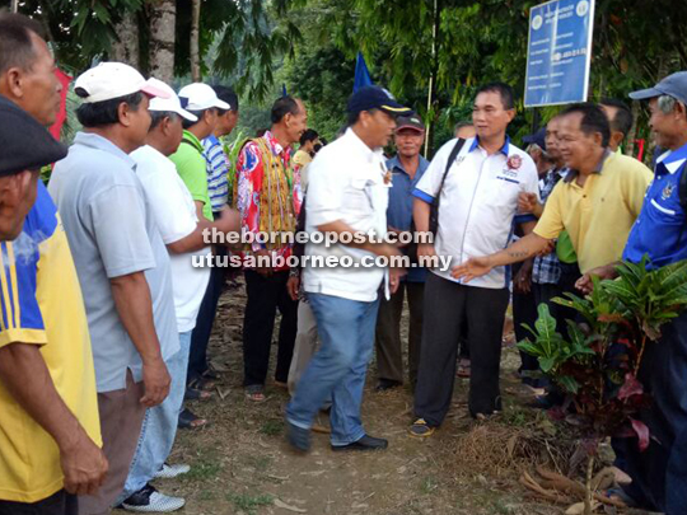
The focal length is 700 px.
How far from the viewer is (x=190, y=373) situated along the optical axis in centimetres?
515

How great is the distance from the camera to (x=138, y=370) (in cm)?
264

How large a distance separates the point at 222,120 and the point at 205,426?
7.26ft

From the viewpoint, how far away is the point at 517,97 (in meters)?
10.6

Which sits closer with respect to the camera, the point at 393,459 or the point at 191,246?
the point at 191,246

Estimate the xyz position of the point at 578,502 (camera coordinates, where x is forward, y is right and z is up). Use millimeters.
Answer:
(3676, 1207, -1264)

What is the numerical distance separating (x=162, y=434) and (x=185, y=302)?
66 centimetres

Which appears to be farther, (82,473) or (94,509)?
(94,509)

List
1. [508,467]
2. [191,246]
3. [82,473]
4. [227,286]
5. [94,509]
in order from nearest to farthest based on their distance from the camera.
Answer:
[82,473]
[94,509]
[191,246]
[508,467]
[227,286]

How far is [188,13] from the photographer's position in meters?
7.42

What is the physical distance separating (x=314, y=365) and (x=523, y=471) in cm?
131

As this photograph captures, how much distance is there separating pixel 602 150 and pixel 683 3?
6.12 m

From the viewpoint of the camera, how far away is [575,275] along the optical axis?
183 inches

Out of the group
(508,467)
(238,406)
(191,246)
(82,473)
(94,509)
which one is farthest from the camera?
(238,406)

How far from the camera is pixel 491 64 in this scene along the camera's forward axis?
39.2 ft

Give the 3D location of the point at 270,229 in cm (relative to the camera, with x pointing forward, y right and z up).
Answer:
(511, -53, 20)

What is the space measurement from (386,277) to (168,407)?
1.56 m

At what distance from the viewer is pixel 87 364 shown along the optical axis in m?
1.99

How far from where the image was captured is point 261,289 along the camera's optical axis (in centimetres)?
514

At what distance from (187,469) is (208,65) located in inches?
237

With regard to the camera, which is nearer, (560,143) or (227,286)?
(560,143)

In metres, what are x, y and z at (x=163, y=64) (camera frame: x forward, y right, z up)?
(5.90, -1.52, 1.63)

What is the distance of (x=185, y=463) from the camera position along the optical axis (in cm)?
407
